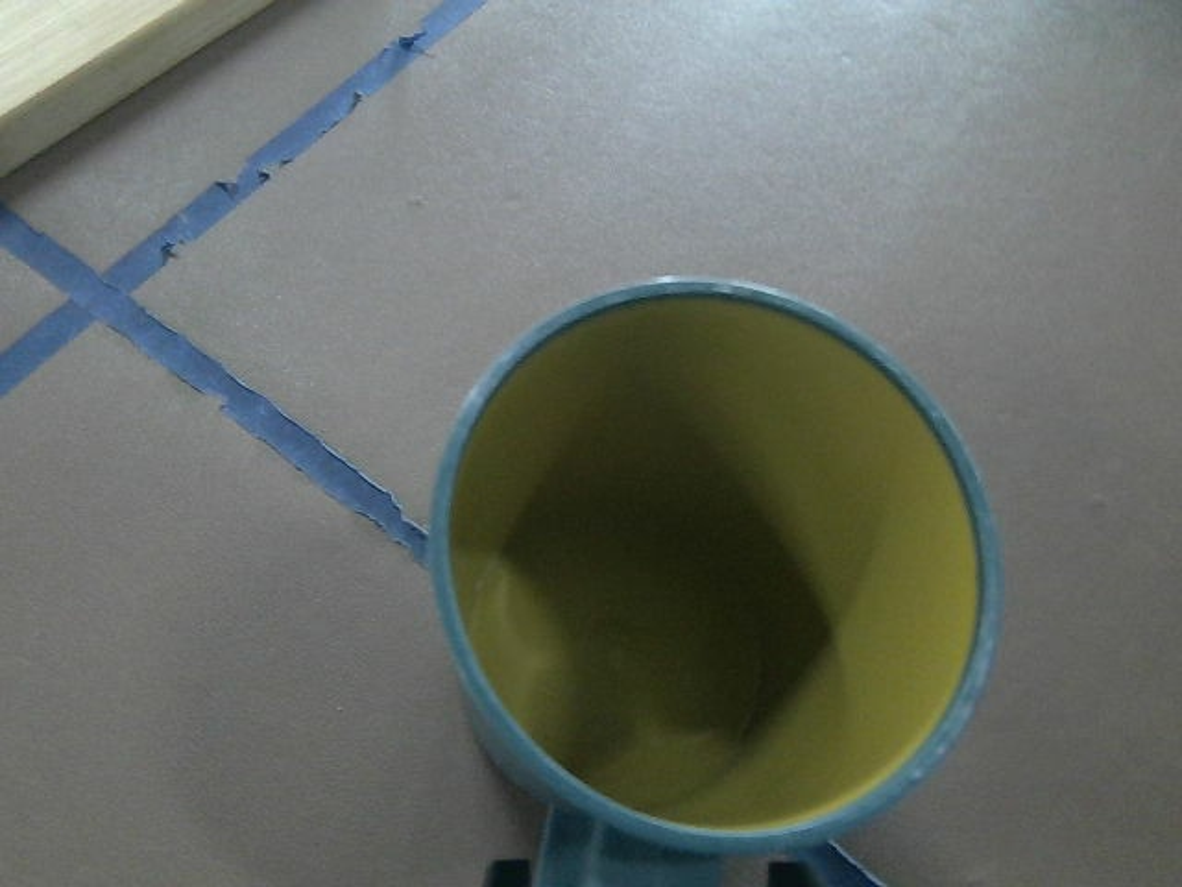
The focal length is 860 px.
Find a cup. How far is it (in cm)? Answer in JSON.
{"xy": [711, 549], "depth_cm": 20.8}
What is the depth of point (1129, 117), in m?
0.317
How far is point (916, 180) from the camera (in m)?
0.287
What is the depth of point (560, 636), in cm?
20.4
